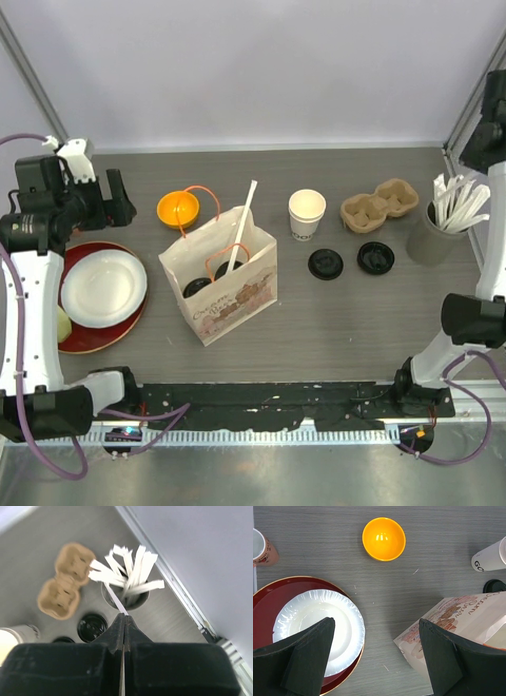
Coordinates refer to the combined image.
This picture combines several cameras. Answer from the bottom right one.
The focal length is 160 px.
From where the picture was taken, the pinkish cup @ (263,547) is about 33.2 cm away.
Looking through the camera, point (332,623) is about 14.2 cm away.
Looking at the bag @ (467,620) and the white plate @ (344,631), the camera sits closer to the bag.
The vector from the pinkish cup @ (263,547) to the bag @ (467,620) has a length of 43.4 cm.
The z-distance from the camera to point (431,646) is 11.4 cm.
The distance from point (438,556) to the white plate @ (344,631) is 36.2 cm.
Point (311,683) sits 9.7 cm from the camera.
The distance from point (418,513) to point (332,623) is 47.1 cm.
